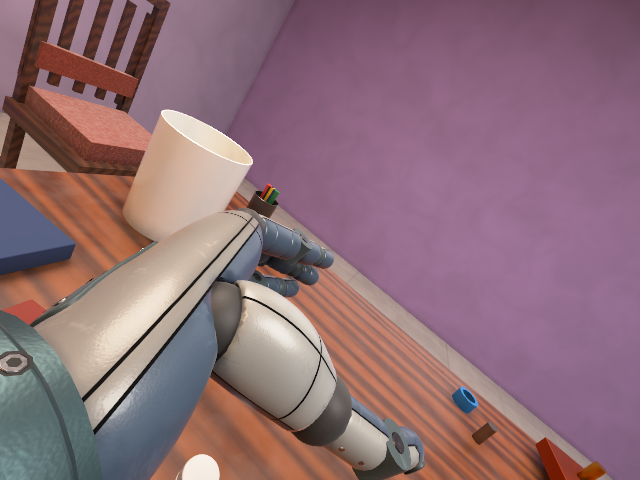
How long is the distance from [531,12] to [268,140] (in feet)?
9.02

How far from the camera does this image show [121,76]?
1423mm

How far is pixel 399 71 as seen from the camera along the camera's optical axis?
3014 mm

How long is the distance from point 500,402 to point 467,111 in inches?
108.04

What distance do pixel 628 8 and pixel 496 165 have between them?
4.753 feet

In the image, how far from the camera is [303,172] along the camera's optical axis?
350.7cm

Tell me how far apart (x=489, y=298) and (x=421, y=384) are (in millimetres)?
2731

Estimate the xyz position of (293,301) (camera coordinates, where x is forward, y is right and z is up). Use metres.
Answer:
(0.685, -0.060, -0.140)

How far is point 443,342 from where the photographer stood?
318.6cm

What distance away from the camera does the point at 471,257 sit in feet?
9.91

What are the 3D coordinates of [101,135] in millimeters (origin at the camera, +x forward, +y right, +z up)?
(1196, -868, 415)

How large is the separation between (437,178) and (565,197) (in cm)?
109.4

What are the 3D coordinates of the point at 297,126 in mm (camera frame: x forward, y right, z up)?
(3456, -258, 1302)

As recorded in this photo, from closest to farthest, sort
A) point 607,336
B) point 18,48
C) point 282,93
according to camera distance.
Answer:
point 18,48
point 607,336
point 282,93

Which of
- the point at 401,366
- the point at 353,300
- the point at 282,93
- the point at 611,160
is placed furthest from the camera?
the point at 282,93

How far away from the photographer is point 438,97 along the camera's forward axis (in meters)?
2.93

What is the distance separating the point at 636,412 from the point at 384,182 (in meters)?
3.12

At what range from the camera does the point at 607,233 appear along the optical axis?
2.62 metres

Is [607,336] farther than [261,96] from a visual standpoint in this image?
No

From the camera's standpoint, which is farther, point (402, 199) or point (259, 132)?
point (259, 132)

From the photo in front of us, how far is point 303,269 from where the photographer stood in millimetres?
202

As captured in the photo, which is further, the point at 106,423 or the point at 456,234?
the point at 456,234

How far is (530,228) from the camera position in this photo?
2.81 m
